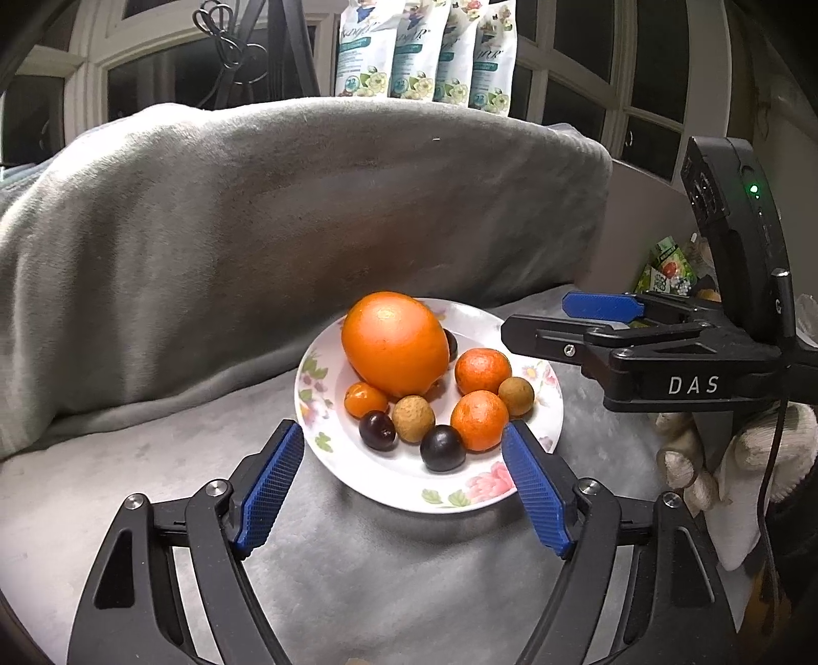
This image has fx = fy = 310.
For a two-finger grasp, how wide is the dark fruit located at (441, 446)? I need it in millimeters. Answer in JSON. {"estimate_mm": 26}
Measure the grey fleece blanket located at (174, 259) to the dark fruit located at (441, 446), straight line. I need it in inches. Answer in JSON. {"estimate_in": 7.5}
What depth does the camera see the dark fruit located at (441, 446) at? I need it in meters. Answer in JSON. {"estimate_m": 0.170}
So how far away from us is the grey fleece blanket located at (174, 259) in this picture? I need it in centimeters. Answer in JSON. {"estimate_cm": 14.5}
